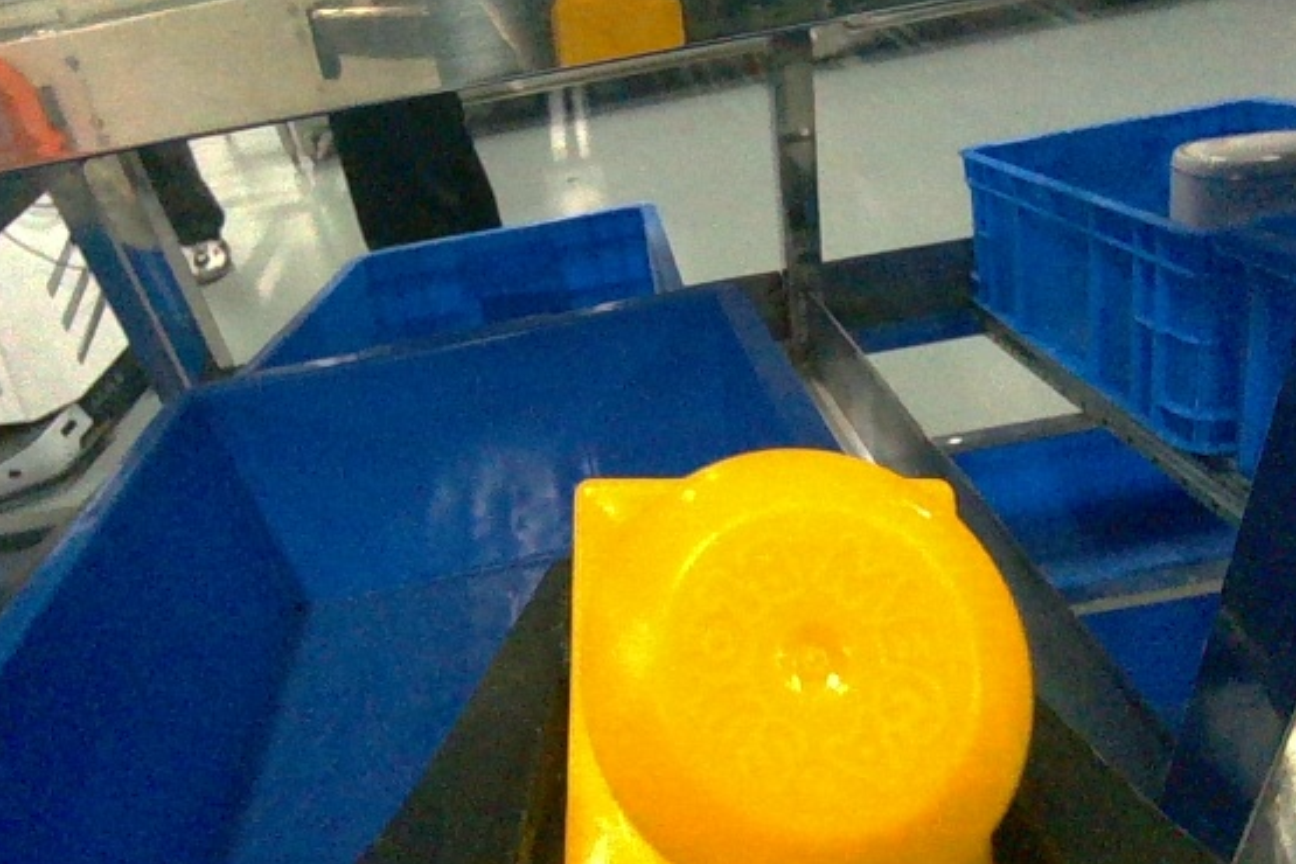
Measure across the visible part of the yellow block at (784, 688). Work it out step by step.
True size: about 3.0 cm
Edge pixels: (573, 688), (1030, 688)
Size in the image = 1030 - 573 = 457 px
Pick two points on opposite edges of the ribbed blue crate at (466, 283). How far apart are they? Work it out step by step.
True size: about 33.0 cm
Edge pixels: (300, 315), (669, 245)
Size in the image = sqrt((669 - 300)^2 + (315 - 245)^2) = 376 px
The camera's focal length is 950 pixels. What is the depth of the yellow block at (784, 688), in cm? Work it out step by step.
Distance from the camera = focal length * true size / size in the image = 950 * 3.0 / 457 = 6.2 cm
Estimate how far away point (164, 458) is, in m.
0.52
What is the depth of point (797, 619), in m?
0.06
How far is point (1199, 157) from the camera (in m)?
0.81
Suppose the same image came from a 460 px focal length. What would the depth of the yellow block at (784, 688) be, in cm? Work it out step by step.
Distance from the camera = focal length * true size / size in the image = 460 * 3.0 / 457 = 3.0 cm
